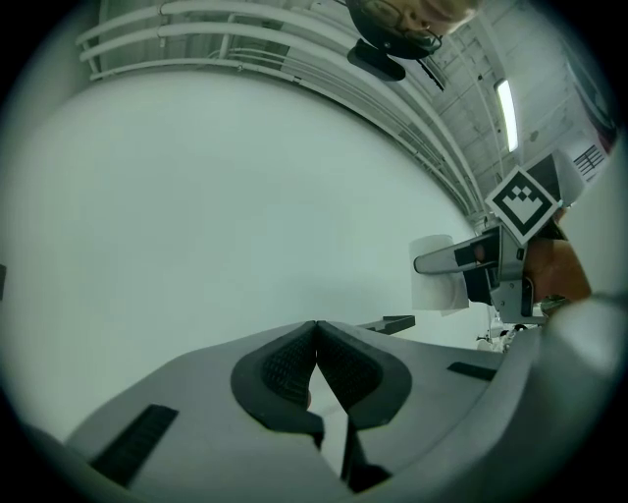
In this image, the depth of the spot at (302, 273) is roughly 31.1 cm.
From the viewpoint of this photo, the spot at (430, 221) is 78.5 cm away.
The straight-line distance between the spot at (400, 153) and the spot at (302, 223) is 142.8 cm.
